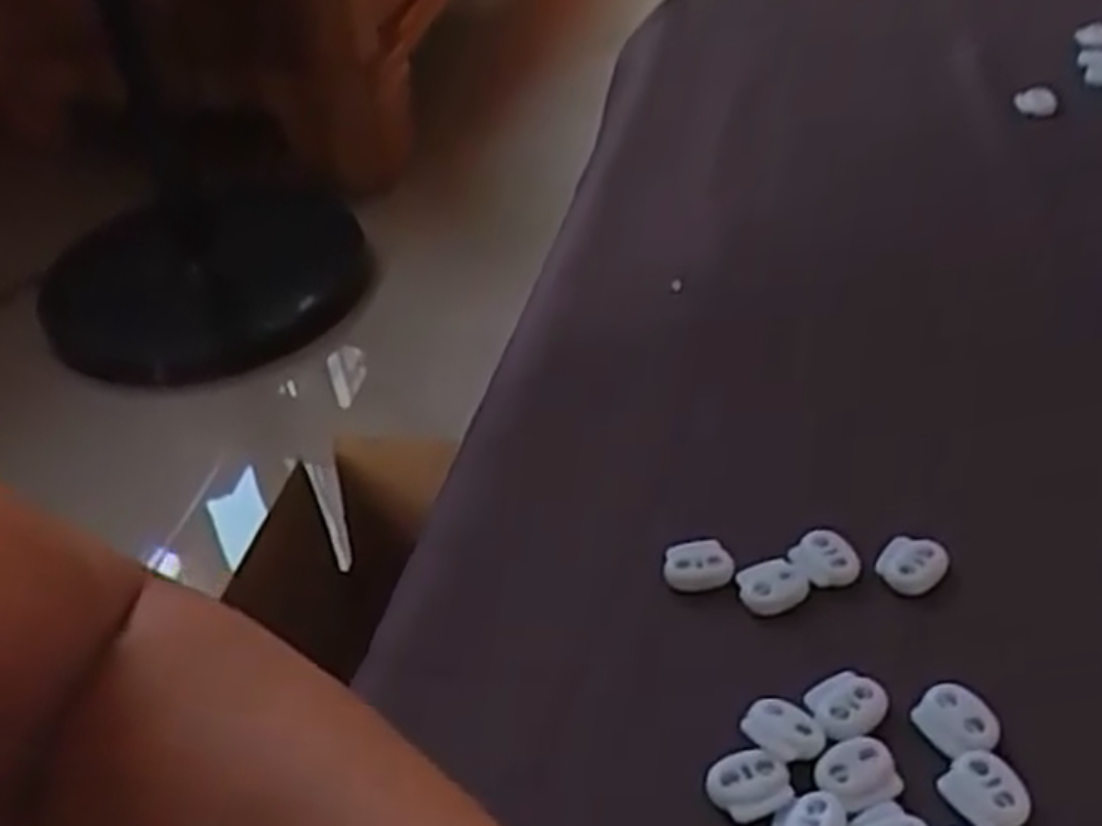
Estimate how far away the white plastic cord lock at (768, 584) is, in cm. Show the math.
Edge pixels: (740, 599), (805, 575)
Actual span ≈ 2.2 cm
Apparent span = √((805 − 740)² + (599 − 575)²) = 69 px
Focal length ≈ 1150 px
Distance = focal length × actual span ÷ apparent span = 1150 × 2.2 ÷ 69 = 36.7 cm
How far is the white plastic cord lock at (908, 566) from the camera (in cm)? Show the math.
Edge pixels: (875, 566), (949, 566)
Actual span ≈ 2.4 cm
Apparent span = 949 − 875 = 74 px
Distance = focal length × actual span ÷ apparent span = 1150 × 2.4 ÷ 74 = 37.3 cm
